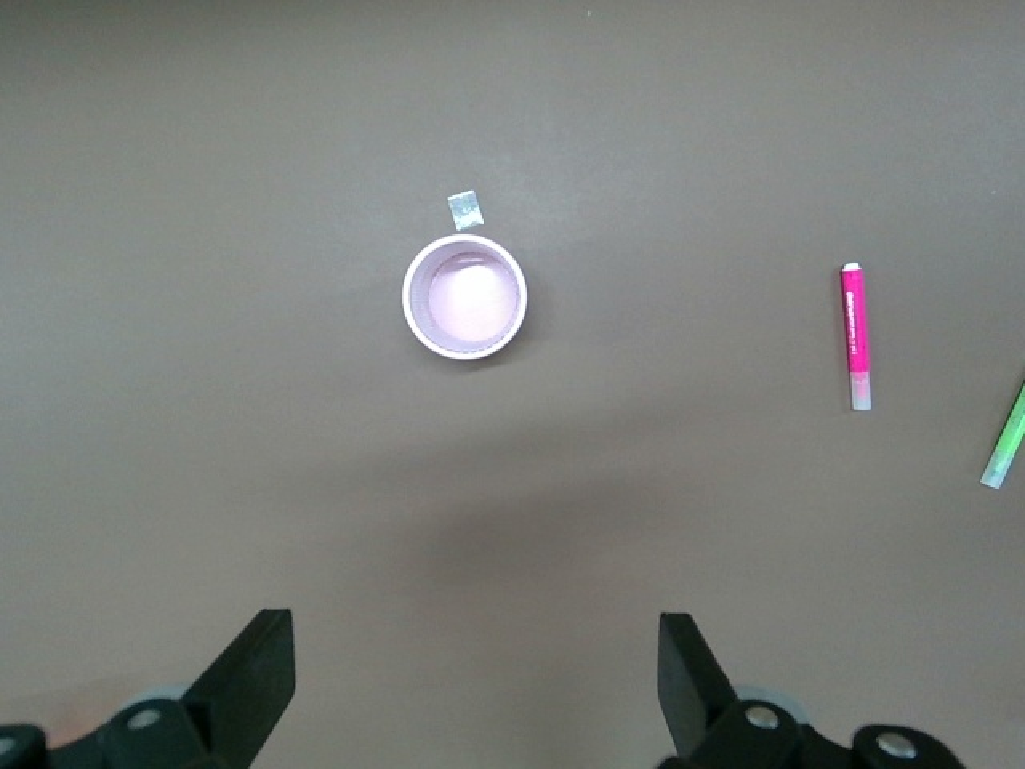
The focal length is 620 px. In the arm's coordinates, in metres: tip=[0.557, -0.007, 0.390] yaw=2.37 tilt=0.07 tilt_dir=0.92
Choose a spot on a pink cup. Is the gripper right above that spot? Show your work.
Pink cup: pixel (466, 300)
Where the gripper would land: (502, 391)
Offset right in the picture ≈ -0.029 m
Offset up in the picture ≈ 0.081 m
Picture right, in the arm's axes = (cos(yaw), sin(yaw)) = (cos(2.37), sin(2.37)) = (-0.717, 0.697)
Picture up, in the arm's axes = (-sin(yaw), cos(yaw)) = (-0.697, -0.717)
Move = offset right × picture right + offset up × picture up = -0.029 × (-0.717, 0.697) + 0.081 × (-0.697, -0.717) = (-0.036, -0.078) m
Goal = tip + move = (0.557, -0.007) + (-0.036, -0.078) = (0.521, -0.085) m
Distance to move = √((-0.036)² + (-0.078)²) = 0.086 m
Lined up (within 0.02 m)? 0.086 ≥ 0.02, so no
